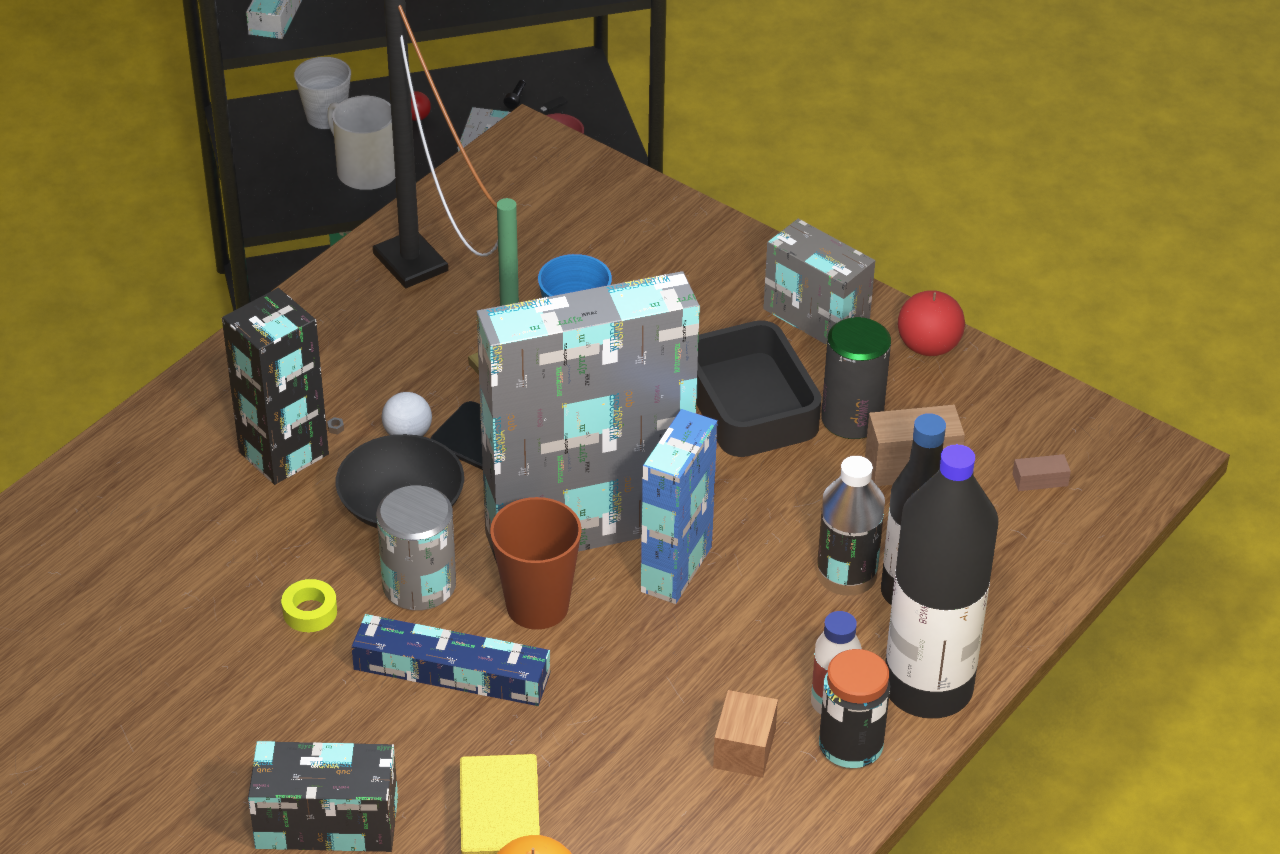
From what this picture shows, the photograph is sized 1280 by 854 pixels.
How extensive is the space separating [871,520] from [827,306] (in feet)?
1.22

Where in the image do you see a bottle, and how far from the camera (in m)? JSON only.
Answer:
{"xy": [850, 530], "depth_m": 2.670}

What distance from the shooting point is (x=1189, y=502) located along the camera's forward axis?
111.97 inches

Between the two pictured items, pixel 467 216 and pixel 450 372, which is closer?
pixel 450 372

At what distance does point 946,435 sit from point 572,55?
1.48 metres

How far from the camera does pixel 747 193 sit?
4.39 m

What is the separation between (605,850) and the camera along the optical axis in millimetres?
2505

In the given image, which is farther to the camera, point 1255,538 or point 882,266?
point 882,266

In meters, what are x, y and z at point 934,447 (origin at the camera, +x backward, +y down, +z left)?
(-2.583, 0.019, -0.279)

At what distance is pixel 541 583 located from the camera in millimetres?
2639

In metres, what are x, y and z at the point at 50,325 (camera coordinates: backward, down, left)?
(-4.141, -0.154, 0.894)

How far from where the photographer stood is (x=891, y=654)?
2602mm

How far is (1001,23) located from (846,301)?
75.20 inches

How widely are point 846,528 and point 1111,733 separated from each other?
1.06 meters

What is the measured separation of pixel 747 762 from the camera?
2.56m

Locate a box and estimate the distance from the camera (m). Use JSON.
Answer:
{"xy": [451, 659], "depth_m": 2.621}

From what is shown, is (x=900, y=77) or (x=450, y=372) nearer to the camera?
(x=450, y=372)

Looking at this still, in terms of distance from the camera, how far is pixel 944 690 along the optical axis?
2595mm

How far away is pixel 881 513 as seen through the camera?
105.32 inches
